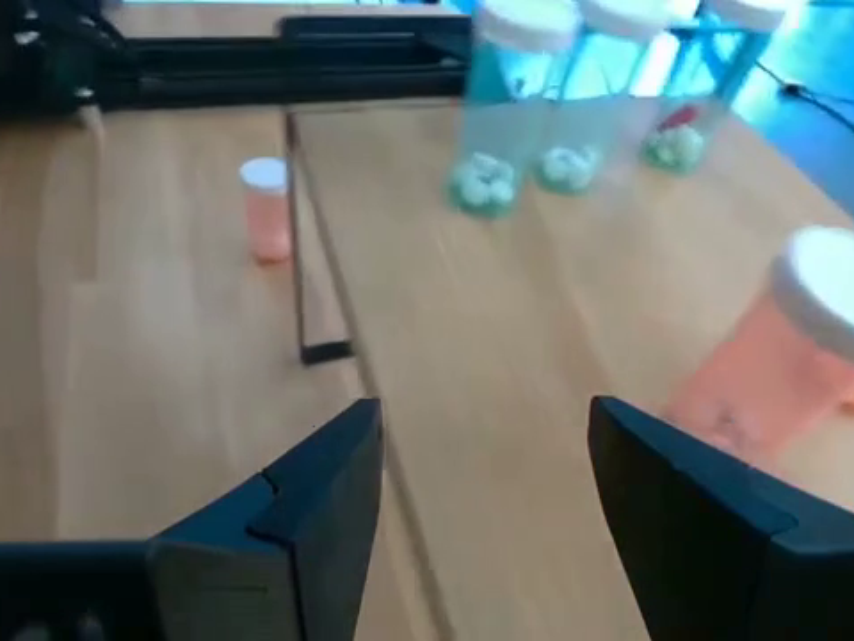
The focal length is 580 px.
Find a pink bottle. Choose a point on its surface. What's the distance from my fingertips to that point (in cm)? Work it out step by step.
Where the fingertips would meet: at (497, 419), depth ~ 10.9 cm
Pink bottle: at (264, 170), depth ~ 31.7 cm
Forward = object depth - fingertip depth = 31.7 - 10.9 = 20.8 cm
Right of the fingertips ~ -10.8 cm
Down from the fingertips ~ -10.2 cm
Distance = sqrt(forward**2 + right**2 + down**2) = sqrt(20.8**2 + (-10.8)**2 + (-10.2)**2) = 25.6 cm
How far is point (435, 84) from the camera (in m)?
0.508
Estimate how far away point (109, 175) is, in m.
0.386
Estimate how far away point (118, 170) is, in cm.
39.1
